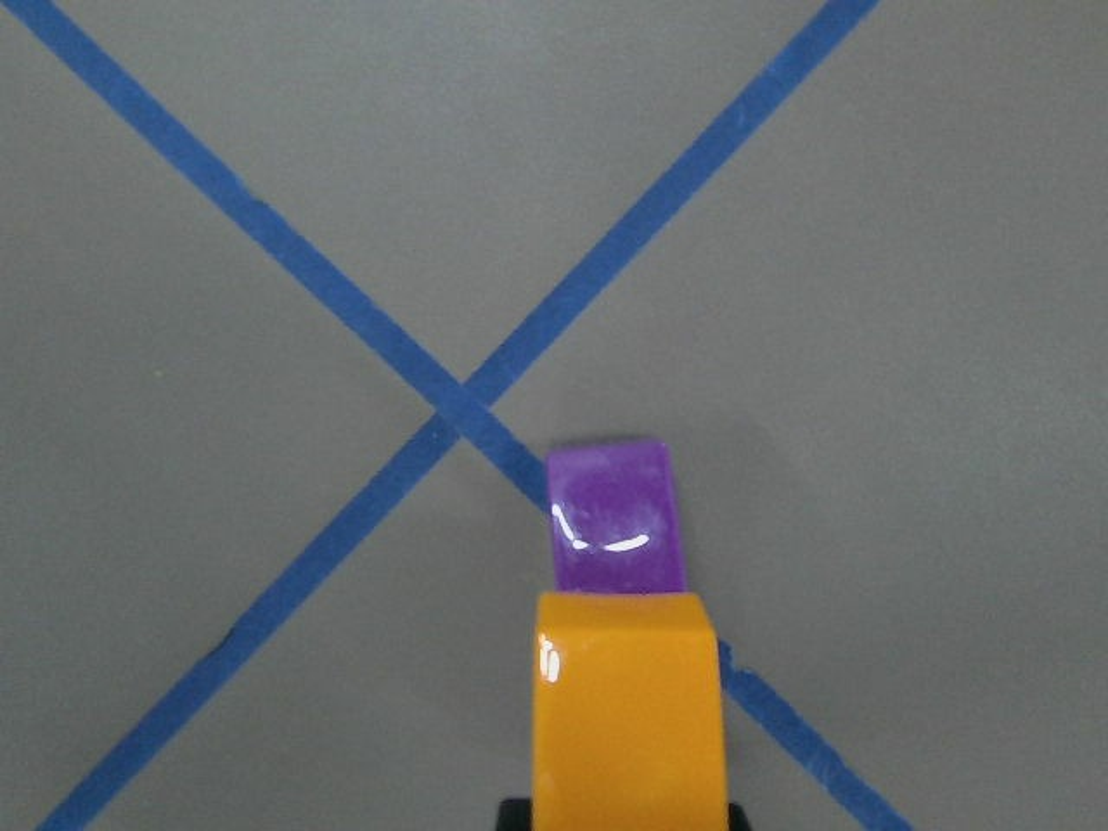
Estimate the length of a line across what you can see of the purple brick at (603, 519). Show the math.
Actual span: about 3.1 cm
Edges: (552, 523), (678, 514)
Span in the image = sqrt((678 - 552)^2 + (523 - 514)^2) = 126 px
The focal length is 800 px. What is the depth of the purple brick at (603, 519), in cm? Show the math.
Distance = focal length * actual span / span in the image = 800 * 3.1 / 126 = 19.7 cm
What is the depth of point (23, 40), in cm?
22.0
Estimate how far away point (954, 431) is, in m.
0.22
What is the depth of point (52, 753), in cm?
22.7
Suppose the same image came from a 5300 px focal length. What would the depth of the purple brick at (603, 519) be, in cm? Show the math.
Distance = focal length * actual span / span in the image = 5300 * 3.1 / 126 = 130.4 cm
